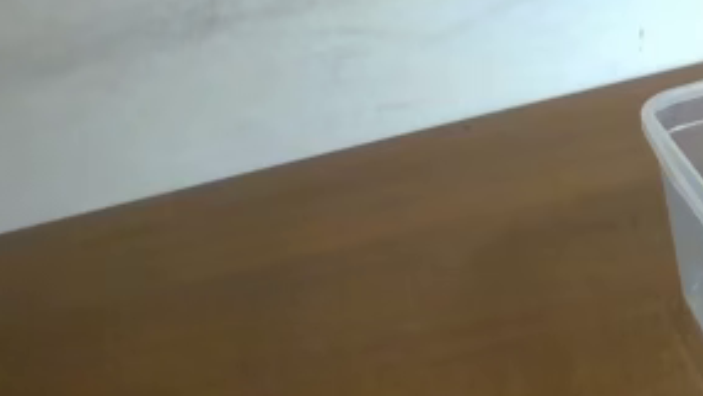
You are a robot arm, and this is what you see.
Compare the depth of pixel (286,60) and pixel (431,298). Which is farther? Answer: pixel (286,60)
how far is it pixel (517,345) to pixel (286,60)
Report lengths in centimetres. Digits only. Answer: 31.8
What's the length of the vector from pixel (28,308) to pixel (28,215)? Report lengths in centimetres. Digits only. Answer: 15.0
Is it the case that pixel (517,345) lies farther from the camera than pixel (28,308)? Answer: No.
